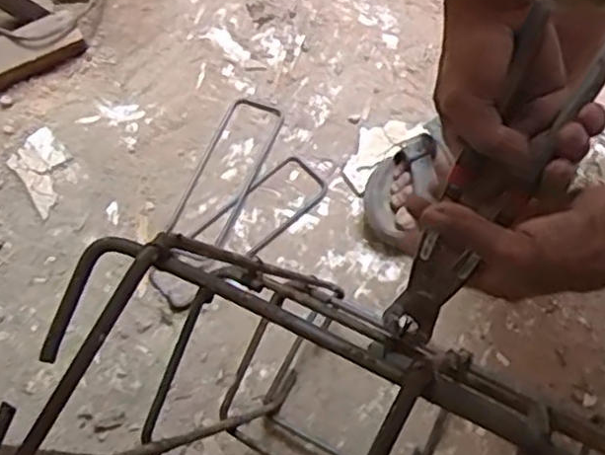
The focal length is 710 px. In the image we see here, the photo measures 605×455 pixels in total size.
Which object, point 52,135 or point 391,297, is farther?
point 52,135

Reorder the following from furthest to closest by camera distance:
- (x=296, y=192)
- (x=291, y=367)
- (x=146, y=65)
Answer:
(x=146, y=65) → (x=296, y=192) → (x=291, y=367)

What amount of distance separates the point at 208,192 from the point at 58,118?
0.24 m

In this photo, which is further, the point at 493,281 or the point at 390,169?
the point at 390,169

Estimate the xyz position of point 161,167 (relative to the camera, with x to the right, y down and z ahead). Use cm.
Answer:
(-18.6, -7.9, 94.0)

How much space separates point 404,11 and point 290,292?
669mm

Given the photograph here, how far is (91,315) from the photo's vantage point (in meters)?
0.86

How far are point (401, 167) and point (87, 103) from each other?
0.45 metres

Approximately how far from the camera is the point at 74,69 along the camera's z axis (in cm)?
100.9

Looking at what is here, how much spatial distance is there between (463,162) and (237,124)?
0.57m

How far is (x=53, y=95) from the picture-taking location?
1000 mm

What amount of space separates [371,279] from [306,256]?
0.09 metres

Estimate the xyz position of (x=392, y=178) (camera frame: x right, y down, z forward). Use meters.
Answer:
(0.109, -0.060, 0.863)

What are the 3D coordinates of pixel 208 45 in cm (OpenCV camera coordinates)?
(-13.5, -26.1, 102.3)

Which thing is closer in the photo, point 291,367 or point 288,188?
point 291,367

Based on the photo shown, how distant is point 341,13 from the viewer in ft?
3.39

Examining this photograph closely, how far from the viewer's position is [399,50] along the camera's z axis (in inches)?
39.27

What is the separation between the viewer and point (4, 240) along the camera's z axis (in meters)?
0.91

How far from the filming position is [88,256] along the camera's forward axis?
35.9 cm

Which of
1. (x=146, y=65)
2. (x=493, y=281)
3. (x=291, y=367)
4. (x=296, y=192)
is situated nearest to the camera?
(x=493, y=281)

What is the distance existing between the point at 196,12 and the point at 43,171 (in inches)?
12.62

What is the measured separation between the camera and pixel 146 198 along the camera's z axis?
0.92 m

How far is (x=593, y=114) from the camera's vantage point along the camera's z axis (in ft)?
1.35
